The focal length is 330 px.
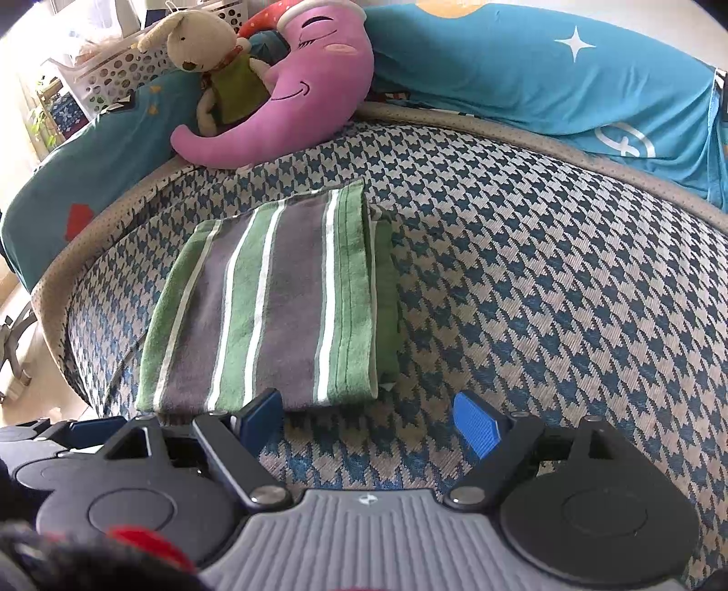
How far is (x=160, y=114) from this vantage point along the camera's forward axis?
1.245 feet

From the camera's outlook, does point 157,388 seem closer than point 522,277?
Yes

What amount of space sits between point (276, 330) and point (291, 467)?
0.084m

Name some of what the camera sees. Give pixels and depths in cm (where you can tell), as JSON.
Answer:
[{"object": "floor", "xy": [27, 359]}, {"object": "cushion", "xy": [569, 282], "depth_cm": 22.2}, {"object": "stuffed rabbit", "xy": [214, 59], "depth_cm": 35.1}, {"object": "white perforated basket", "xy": [114, 73]}, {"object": "pink plush crescent", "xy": [291, 105], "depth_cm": 33.2}]

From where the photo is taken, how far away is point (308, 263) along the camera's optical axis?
0.231 meters

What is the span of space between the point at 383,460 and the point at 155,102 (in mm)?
557

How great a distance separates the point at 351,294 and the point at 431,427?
92 mm

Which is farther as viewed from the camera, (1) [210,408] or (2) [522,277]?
(2) [522,277]

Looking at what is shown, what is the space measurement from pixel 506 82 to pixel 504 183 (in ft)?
0.545

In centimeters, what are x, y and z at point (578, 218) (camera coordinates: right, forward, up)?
(18.6, 25.3, 8.8)

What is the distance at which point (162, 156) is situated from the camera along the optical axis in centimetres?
41.4

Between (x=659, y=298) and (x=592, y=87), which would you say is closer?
(x=659, y=298)

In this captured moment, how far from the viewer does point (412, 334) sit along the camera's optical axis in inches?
8.90

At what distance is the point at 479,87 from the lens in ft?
1.146

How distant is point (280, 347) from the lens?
19.7 centimetres

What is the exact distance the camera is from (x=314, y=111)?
338 mm

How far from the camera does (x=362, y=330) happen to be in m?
0.192

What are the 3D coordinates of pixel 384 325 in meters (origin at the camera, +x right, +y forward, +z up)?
(0.010, 0.208, -0.004)
